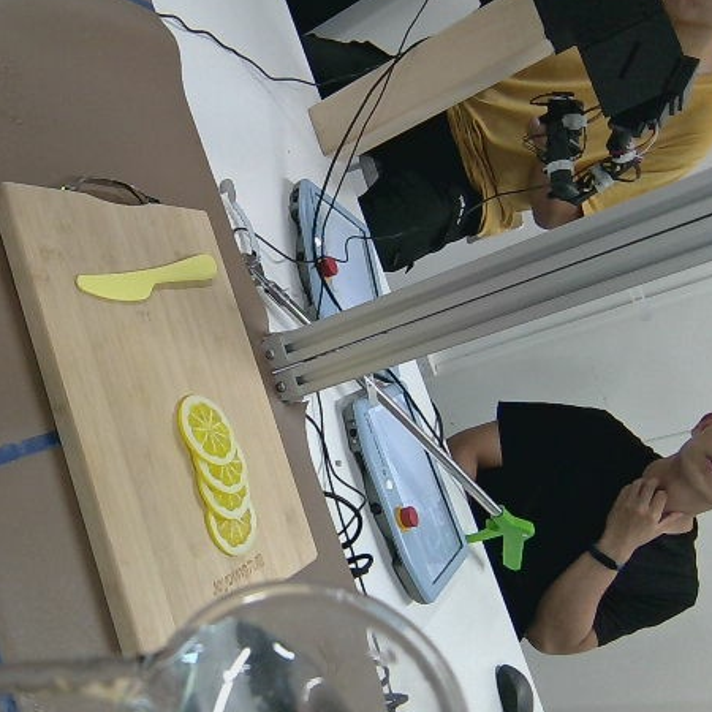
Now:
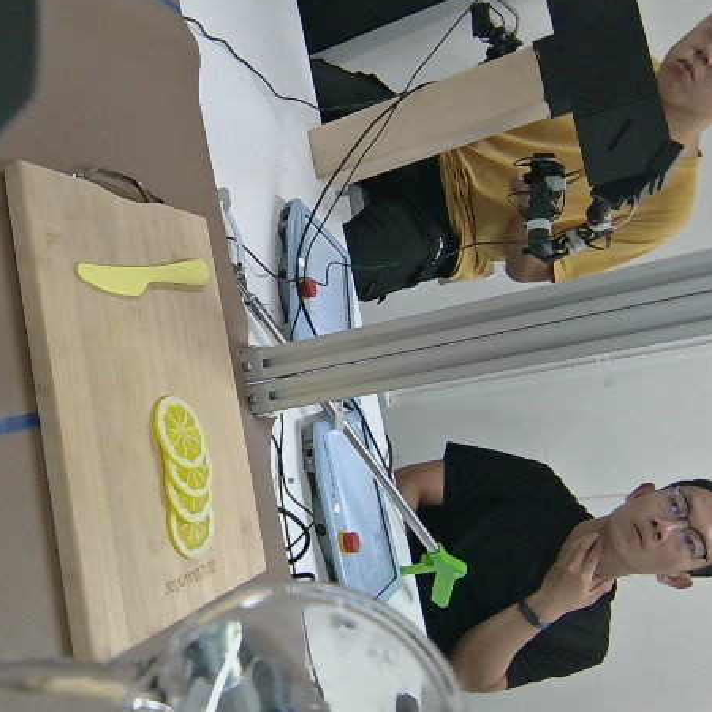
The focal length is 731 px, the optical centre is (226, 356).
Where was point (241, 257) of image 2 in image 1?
[254, 245]
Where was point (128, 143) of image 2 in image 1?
[116, 148]
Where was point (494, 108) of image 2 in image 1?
[494, 53]
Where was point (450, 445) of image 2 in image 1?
[501, 405]
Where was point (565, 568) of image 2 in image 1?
[634, 509]
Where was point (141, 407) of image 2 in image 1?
[163, 410]
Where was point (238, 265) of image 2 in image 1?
[252, 254]
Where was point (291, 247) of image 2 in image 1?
[306, 228]
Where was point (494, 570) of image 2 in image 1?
[563, 526]
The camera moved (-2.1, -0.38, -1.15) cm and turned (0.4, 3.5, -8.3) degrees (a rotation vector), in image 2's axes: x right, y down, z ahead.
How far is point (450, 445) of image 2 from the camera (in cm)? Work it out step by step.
Match in image 1: (501, 405)
Lens distortion: small
With the camera's turn undone = (501, 405) rotated by (-0.4, -3.5, 8.3) degrees = (441, 444)
Shift in x = 441 − 450 = -9 px, too small to triangulate
Depth ≈ 164.8 cm
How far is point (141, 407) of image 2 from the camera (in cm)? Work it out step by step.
Match in image 1: (163, 410)
Lens distortion: small
With the camera's turn undone = (163, 410) rotated by (-0.4, -3.5, 8.3) degrees = (110, 403)
Shift in x = 110 − 141 = -31 px
Pixels from centre = 110 − 226 = -116 px
Depth = (focal length × move right − pixels from centre × move ahead) ÷ shift = (731 × (-2.1) − (-116) × (-1.15)) ÷ (-31) = (-1535.1 − 133.4) ÷ (-31) = -1668.5 ÷ (-31) = 53.8 cm
